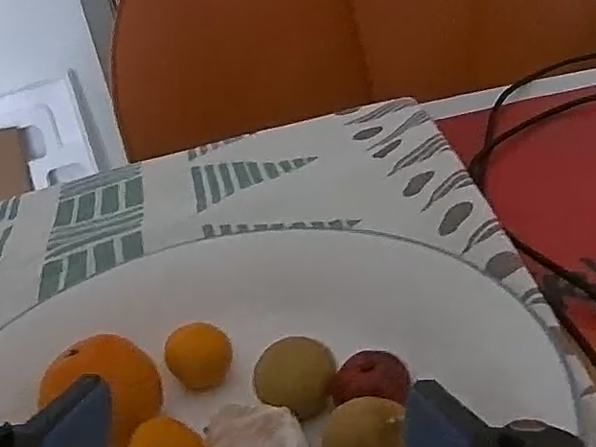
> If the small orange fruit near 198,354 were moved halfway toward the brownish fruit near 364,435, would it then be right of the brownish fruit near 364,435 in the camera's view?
no
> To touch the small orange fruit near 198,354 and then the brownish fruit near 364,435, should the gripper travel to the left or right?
right
